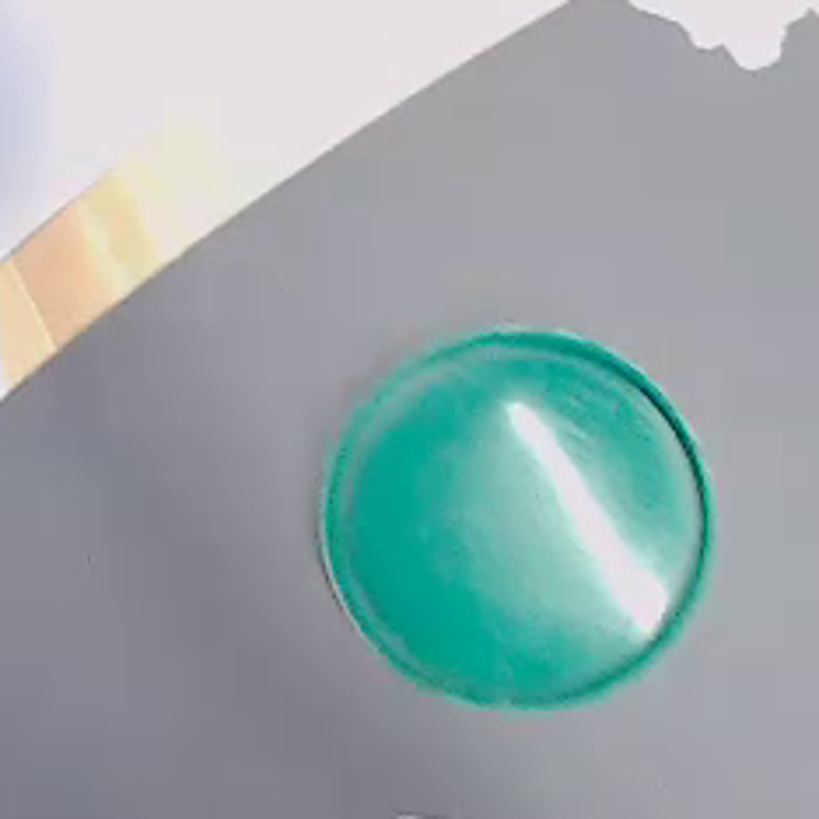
is the green lid thinner than 54 mm across
Return a boolean. False
